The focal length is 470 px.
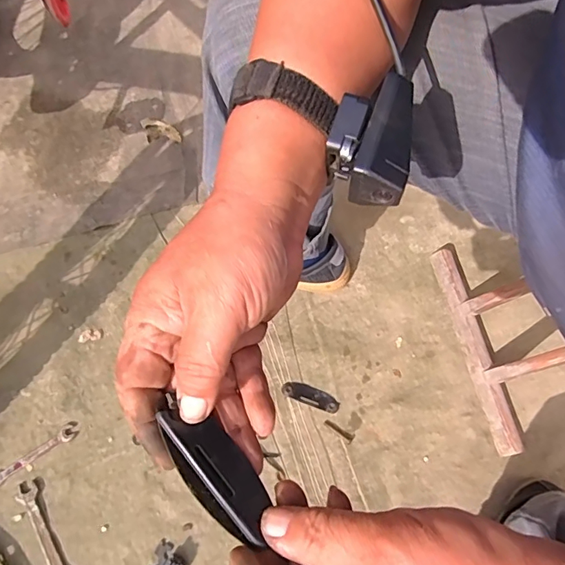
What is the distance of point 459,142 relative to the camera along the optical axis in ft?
1.242

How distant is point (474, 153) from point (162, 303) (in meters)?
0.288

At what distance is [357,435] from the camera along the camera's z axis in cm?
66.8

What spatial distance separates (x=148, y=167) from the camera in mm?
850

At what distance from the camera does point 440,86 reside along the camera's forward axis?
353 millimetres

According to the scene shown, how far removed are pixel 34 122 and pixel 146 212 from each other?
1.028ft

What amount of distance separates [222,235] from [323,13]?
140 millimetres

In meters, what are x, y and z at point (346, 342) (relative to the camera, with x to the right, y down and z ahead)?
(0.100, 0.094, 0.734)

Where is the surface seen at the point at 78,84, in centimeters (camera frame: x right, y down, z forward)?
(-42.7, -41.5, 97.6)

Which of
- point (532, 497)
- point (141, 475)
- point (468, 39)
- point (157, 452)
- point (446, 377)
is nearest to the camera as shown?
point (157, 452)

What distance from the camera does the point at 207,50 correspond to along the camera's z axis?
1.239 feet

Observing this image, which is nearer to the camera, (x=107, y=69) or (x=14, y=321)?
(x=14, y=321)

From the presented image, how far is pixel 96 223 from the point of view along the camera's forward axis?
0.804m

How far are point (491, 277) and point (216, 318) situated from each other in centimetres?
68.2

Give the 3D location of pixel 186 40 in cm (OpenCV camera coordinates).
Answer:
(-21.4, -53.7, 103.5)

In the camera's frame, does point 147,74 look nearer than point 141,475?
No

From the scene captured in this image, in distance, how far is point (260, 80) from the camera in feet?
0.823

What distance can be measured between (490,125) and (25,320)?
2.280ft

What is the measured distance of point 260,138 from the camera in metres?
0.243

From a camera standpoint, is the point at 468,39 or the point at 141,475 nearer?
the point at 468,39

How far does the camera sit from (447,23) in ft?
1.109

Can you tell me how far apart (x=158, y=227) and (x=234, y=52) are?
0.496m

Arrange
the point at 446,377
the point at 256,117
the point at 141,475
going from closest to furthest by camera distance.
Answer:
the point at 256,117
the point at 141,475
the point at 446,377
